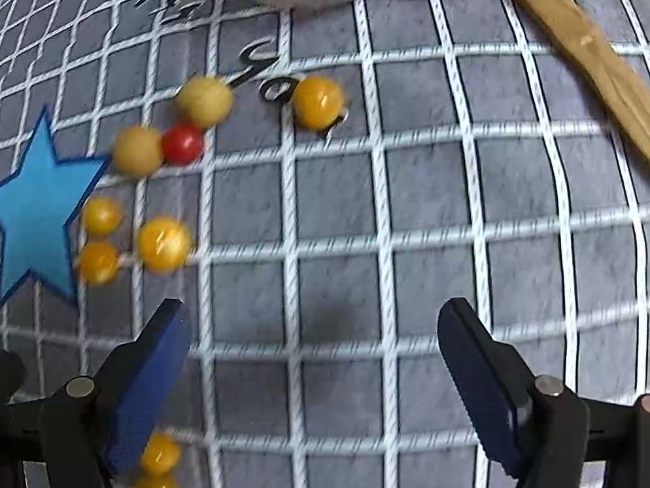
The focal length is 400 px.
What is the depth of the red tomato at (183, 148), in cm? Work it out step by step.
Actual size ≈ 1.9 cm
Edge pixels: (183, 123), (183, 166)
Apparent size = 166 - 123 = 43 px
Distance from the camera = focal length * actual size / apparent size = 400 * 1.9 / 43 = 17.7 cm
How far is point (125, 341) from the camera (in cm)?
17.4
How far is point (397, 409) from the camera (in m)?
0.145
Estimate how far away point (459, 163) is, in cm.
16.1
